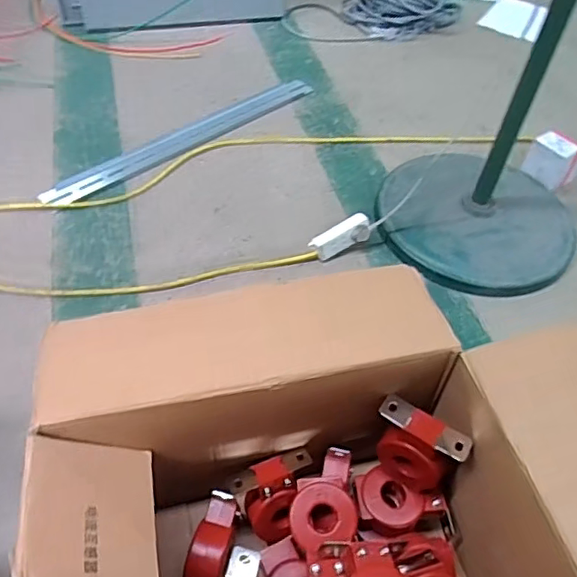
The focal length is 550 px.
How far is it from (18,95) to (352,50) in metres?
0.923

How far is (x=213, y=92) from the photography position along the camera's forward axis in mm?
1463

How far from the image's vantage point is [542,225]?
116.6cm

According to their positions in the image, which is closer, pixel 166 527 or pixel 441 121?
pixel 166 527

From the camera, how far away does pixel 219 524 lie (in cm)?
69.3

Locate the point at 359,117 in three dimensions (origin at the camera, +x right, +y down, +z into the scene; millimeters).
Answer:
(180, -436, 1398)

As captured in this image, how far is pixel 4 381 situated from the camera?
869 mm

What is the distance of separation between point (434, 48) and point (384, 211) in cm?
78.5

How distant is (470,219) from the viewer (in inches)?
43.90

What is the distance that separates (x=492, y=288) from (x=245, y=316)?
0.534 m

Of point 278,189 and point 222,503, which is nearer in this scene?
point 222,503

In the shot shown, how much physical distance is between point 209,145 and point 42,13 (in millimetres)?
805

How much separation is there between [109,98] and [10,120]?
241mm

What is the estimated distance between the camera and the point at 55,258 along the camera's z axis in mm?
1038

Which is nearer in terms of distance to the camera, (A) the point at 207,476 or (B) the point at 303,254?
(A) the point at 207,476

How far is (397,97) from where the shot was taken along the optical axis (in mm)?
1457

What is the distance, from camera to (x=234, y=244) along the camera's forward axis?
1082mm

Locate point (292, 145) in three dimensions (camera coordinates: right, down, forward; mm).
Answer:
(10, -340, 1309)

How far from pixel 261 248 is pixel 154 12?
3.163 ft

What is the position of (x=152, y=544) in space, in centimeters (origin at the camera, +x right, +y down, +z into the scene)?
(-13.8, 26.0, 56.9)

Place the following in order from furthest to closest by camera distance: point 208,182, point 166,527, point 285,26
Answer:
point 285,26
point 208,182
point 166,527

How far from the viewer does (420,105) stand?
4.693 ft

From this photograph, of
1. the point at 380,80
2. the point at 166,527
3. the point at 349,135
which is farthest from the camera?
the point at 380,80
